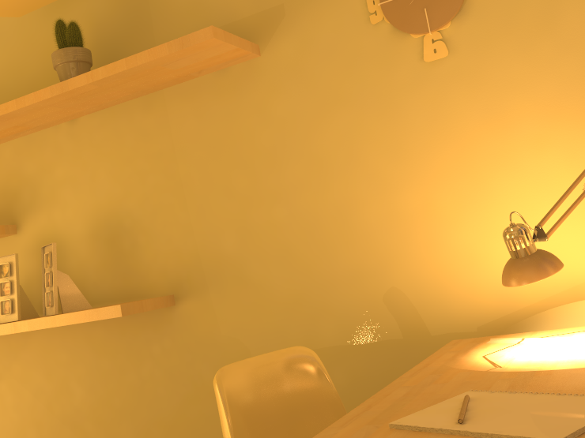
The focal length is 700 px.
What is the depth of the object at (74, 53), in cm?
260.2
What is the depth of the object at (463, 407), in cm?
112.1
